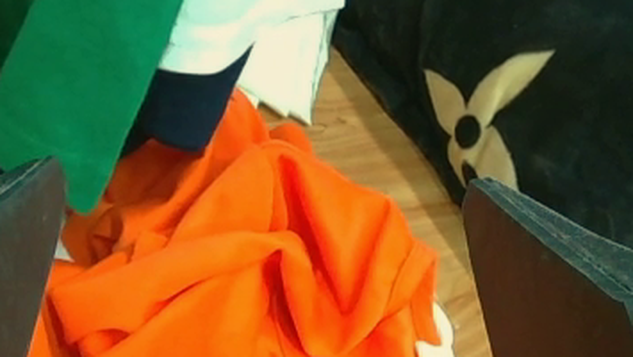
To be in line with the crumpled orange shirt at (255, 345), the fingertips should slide 0.4cm left.
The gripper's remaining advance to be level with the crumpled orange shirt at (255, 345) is 3.3cm.
